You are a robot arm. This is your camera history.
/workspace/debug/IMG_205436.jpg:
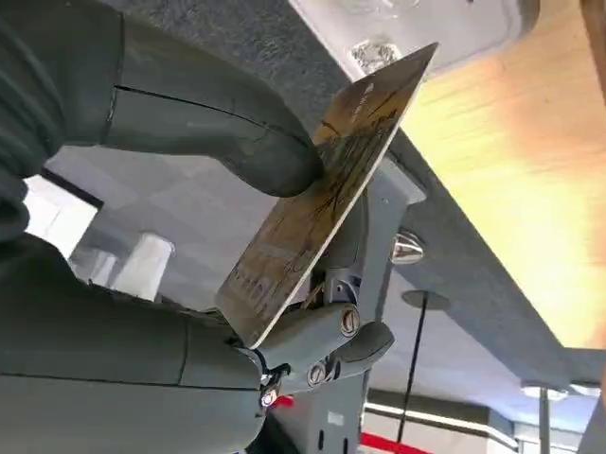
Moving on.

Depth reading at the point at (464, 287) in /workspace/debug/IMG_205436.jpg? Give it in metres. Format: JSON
{"result_m": 2.10}
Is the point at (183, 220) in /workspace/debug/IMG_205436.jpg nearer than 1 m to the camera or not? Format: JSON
{"result": false}
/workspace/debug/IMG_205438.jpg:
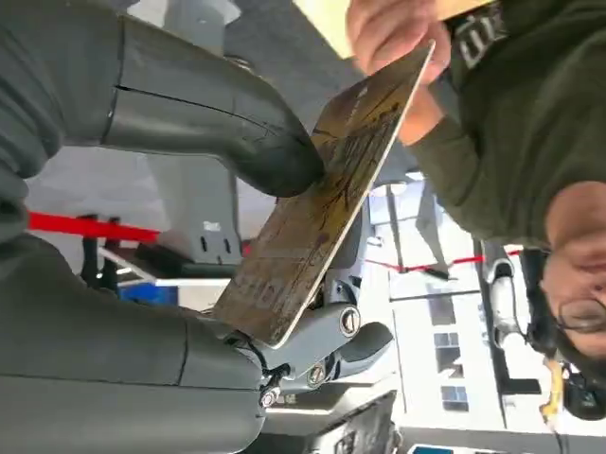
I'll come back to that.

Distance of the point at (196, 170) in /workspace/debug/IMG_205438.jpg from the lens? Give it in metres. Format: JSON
{"result_m": 1.29}
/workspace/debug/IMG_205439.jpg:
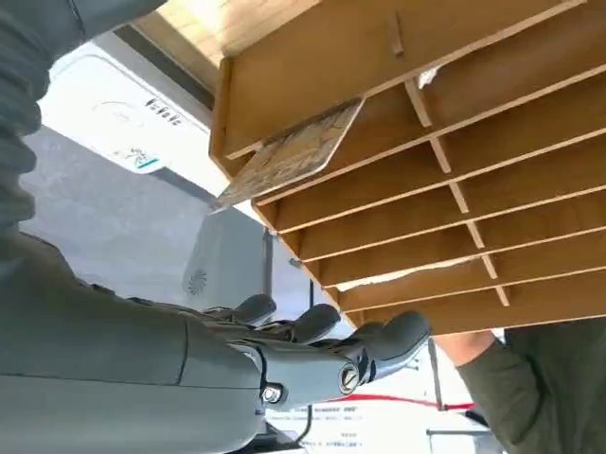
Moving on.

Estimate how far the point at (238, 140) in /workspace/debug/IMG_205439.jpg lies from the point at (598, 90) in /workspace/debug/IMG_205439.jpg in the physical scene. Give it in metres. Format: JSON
{"result_m": 0.16}
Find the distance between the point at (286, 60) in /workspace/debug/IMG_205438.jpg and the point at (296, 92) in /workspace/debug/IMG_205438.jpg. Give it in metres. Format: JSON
{"result_m": 0.28}
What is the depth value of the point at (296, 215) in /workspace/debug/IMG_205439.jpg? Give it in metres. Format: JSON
{"result_m": 0.23}
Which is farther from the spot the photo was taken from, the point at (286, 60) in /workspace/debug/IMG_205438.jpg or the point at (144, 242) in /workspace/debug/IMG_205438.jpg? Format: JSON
{"result": "point at (286, 60) in /workspace/debug/IMG_205438.jpg"}
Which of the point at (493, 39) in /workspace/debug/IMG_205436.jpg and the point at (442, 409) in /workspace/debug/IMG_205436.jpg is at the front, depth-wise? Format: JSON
{"result": "point at (493, 39) in /workspace/debug/IMG_205436.jpg"}
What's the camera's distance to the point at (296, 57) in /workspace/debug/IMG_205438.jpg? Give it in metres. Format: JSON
{"result_m": 1.86}
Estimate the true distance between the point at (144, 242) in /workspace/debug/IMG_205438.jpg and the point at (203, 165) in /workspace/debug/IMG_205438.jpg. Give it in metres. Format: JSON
{"result_m": 0.32}
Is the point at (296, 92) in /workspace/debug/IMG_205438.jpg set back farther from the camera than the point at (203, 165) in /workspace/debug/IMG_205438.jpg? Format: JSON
{"result": true}
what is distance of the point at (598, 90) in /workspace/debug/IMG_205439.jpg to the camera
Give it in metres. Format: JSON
{"result_m": 0.16}
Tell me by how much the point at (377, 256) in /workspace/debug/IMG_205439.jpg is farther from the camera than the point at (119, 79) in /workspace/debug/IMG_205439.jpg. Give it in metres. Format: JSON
{"result_m": 0.04}
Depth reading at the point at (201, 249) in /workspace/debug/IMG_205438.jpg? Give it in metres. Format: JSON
{"result_m": 1.22}
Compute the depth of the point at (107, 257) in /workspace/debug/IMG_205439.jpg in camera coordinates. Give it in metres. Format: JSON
{"result_m": 2.46}
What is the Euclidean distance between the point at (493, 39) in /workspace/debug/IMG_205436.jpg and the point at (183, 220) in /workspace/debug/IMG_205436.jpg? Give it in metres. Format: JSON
{"result_m": 2.29}
